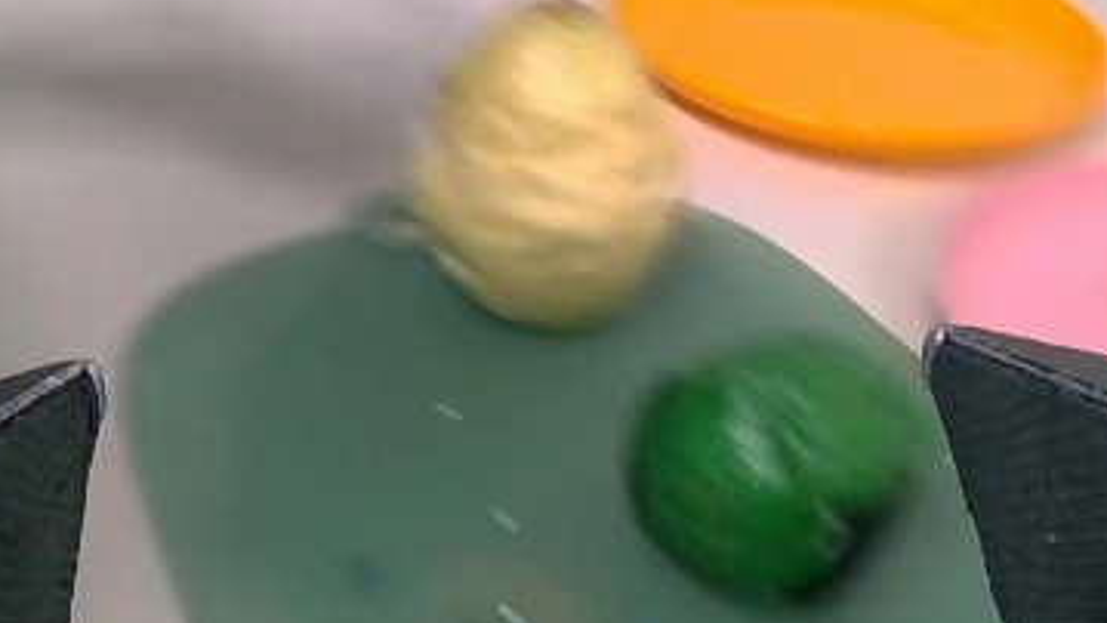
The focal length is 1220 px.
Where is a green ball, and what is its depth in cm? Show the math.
Location: (778, 445)
Opposite edges: (677, 564), (858, 349)
Apparent span = √((858 − 677)² + (564 − 349)²) = 281 px
Physical span ≈ 5.9 cm
Distance from the camera = focal length × physical span / apparent span = 1220 × 5.9 / 281 = 25.6 cm
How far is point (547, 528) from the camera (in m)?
0.28
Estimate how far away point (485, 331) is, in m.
0.34
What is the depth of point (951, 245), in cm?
36.7
